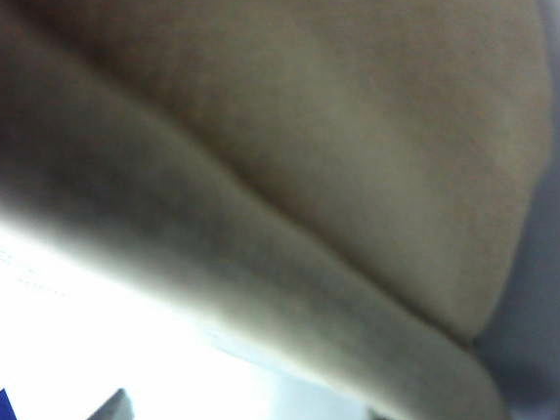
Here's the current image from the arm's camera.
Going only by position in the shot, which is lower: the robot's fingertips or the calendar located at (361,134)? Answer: The robot's fingertips
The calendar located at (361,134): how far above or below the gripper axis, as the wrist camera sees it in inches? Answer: up 1.9
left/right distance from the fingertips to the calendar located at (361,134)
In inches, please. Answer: right 0.9
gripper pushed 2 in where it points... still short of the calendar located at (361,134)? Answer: No
